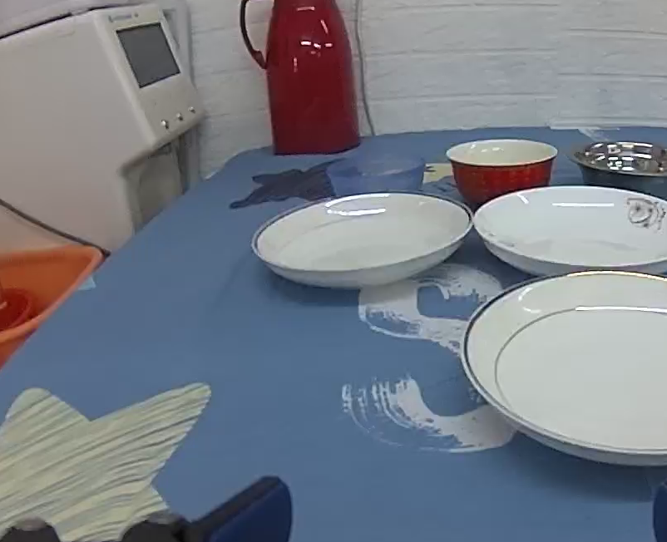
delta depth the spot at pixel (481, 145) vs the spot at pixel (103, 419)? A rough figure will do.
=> ~28 centimeters.
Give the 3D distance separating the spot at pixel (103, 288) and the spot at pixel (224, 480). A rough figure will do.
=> ~31 centimeters.
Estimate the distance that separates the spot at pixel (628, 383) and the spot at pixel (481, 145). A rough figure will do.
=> ~39 centimeters.
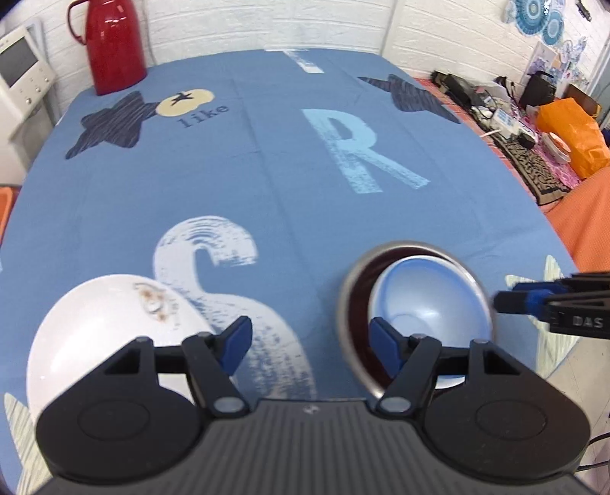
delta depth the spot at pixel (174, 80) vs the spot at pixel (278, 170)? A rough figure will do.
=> ~13 centimeters.
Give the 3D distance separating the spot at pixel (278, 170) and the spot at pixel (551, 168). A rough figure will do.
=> ~96 centimeters.
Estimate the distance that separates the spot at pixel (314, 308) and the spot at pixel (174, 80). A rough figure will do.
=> ~56 centimeters.
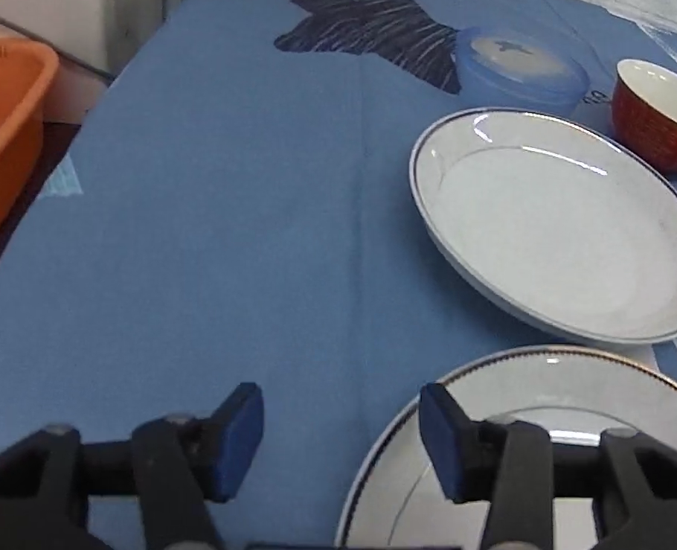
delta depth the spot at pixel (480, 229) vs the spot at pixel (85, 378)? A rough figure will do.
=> ~8 centimeters.
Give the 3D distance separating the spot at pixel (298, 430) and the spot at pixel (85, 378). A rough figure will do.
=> ~9 centimeters.
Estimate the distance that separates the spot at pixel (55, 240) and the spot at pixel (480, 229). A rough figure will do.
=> ~21 centimeters.
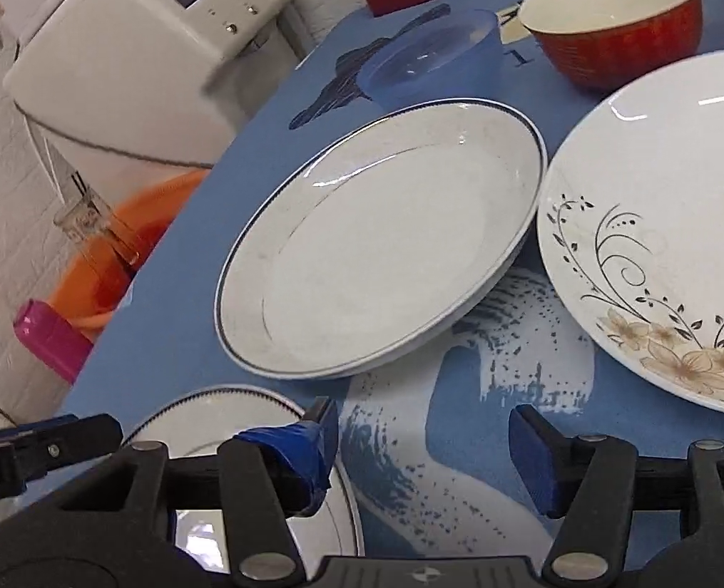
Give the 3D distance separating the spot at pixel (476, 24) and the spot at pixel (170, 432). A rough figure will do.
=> ~31 centimeters.
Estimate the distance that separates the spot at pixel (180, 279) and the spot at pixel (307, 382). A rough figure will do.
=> ~19 centimeters.
